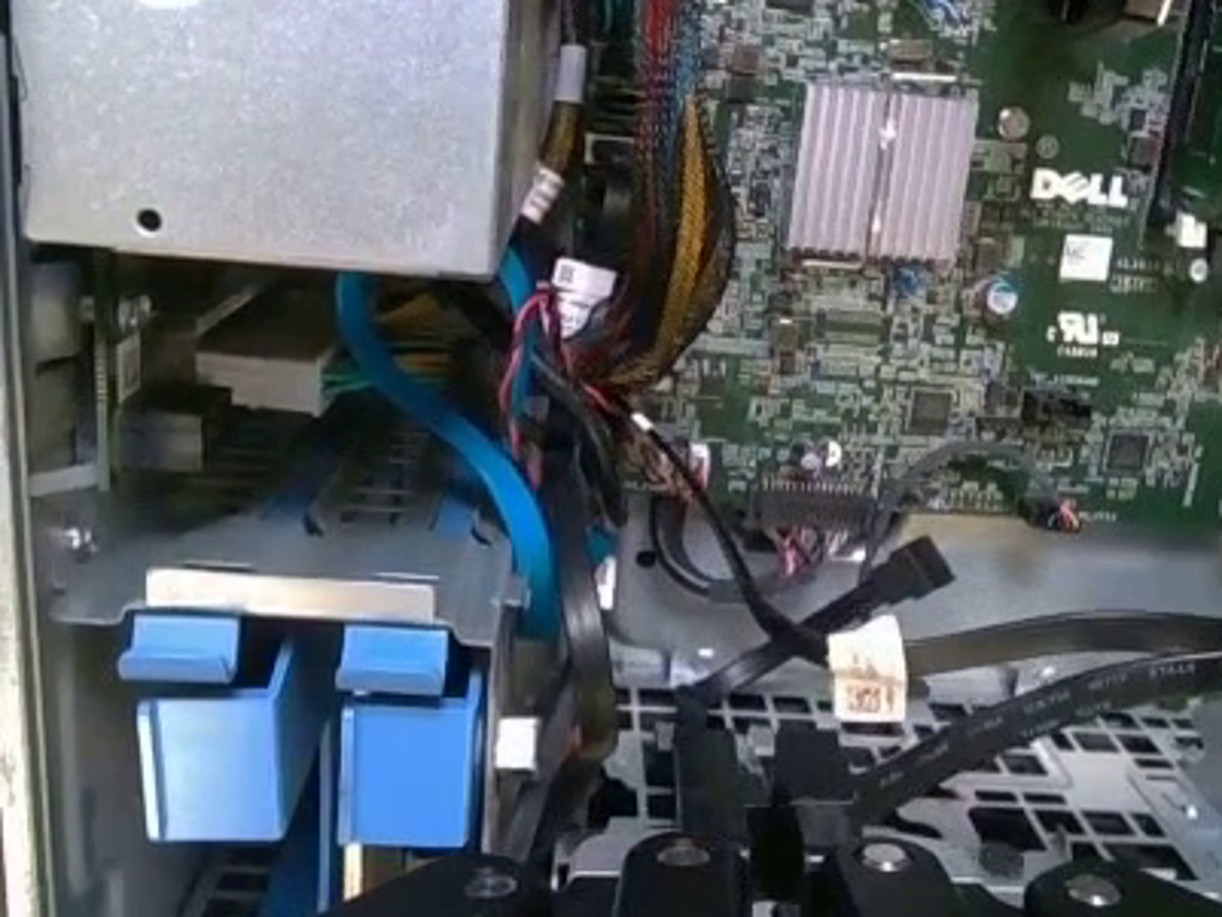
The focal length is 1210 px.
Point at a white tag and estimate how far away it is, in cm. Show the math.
Location: (863, 653)
Edge pixels: (868, 623), (868, 723)
Span in pixels = 723 - 623 = 100 px
Physical span ≈ 1.8 cm
Depth = focal length · physical span / span in pixels = 1210 · 1.8 / 100 = 21.8 cm
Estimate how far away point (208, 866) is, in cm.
29.0
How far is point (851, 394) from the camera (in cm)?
32.2
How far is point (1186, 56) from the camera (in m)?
0.297
